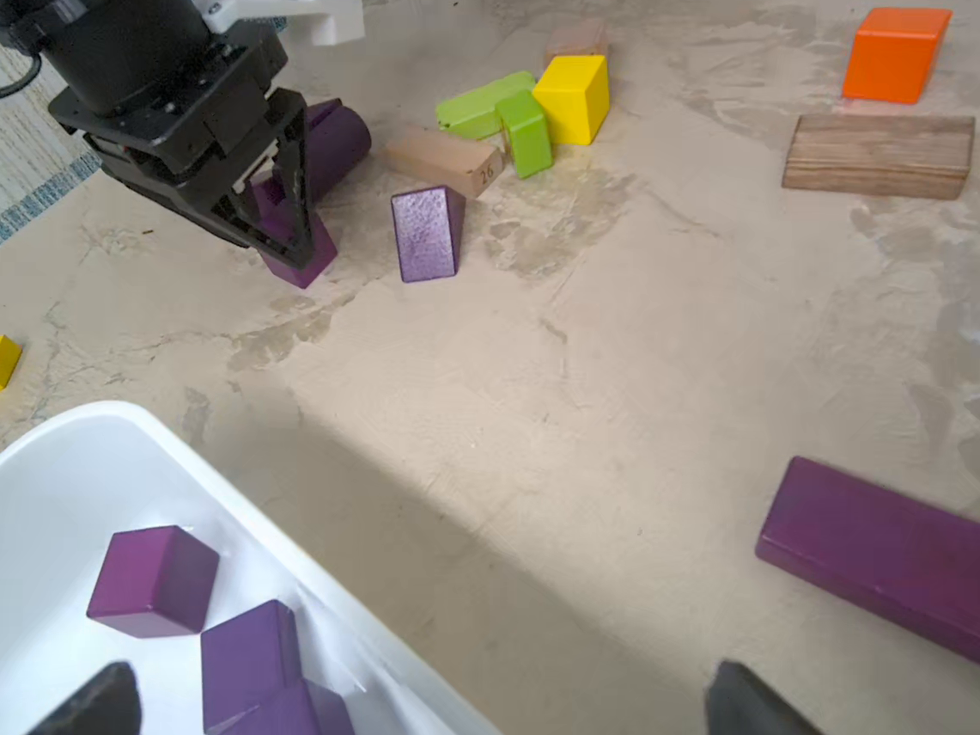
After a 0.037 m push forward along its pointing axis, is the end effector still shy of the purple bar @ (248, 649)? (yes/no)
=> yes
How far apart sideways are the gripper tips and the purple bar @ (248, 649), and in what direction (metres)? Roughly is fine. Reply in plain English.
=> The side offset from the fingertips to the purple bar @ (248, 649) works out to 0.06 m to the left.
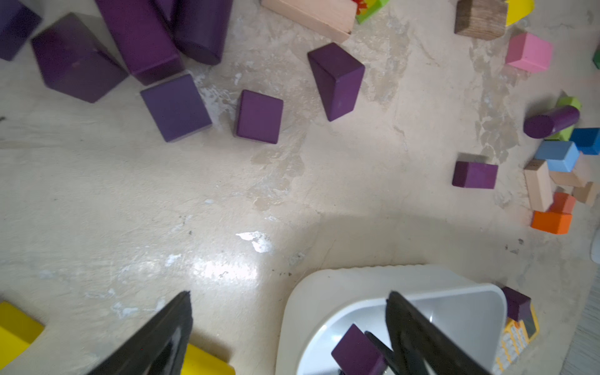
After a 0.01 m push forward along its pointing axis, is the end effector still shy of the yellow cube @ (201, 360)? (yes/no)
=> yes
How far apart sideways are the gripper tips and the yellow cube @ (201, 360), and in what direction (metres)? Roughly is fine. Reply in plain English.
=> The side offset from the fingertips to the yellow cube @ (201, 360) works out to 0.07 m to the left.
